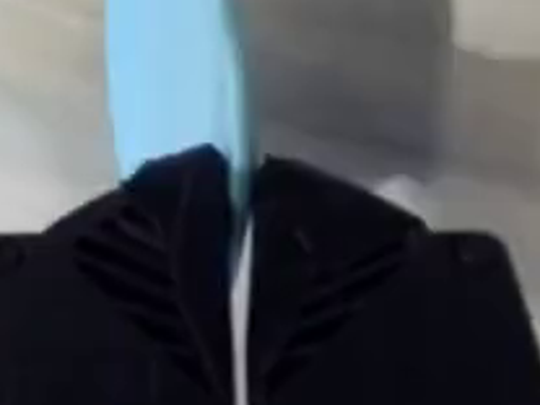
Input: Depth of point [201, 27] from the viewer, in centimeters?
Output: 20.1 centimeters.
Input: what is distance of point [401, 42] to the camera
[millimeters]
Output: 286 millimeters.
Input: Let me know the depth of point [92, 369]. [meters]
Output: 0.128 meters.
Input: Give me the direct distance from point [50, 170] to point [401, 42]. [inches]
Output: 5.5 inches.
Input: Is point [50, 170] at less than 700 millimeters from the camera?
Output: Yes.
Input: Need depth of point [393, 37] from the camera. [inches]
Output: 11.2 inches.
